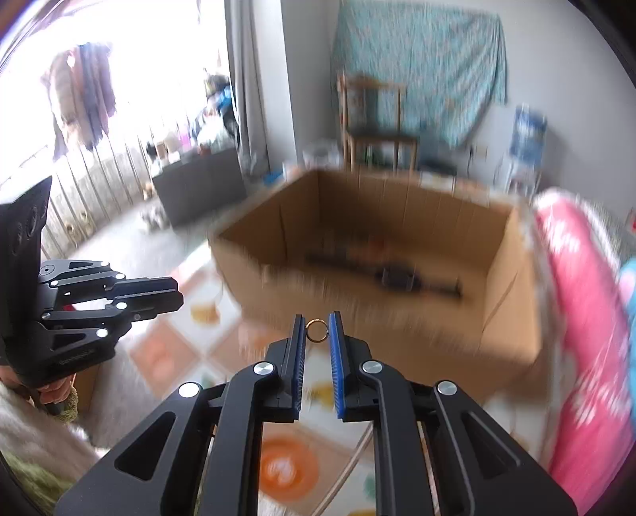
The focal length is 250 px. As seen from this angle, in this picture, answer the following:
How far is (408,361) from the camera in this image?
0.558 feet

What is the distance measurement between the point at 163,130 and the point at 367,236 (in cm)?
247.7

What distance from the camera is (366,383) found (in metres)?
0.072

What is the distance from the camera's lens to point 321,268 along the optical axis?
0.345 meters

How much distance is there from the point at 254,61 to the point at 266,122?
493mm

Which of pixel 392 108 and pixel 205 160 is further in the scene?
pixel 392 108

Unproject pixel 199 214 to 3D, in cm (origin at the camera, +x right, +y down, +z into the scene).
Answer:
(-74.0, -30.7, 142.4)

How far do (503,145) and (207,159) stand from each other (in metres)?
1.999

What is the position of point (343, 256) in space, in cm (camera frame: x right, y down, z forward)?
(4.1, -0.9, 35.5)

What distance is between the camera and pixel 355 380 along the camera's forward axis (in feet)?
0.242

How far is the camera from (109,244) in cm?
137.5

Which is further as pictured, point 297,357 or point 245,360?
point 245,360

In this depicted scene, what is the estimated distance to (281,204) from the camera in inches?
12.52

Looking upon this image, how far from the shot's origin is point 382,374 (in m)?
0.072

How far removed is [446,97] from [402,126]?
0.436 metres

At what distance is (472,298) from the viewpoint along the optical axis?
279 millimetres

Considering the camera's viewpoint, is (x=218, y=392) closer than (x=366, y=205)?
Yes
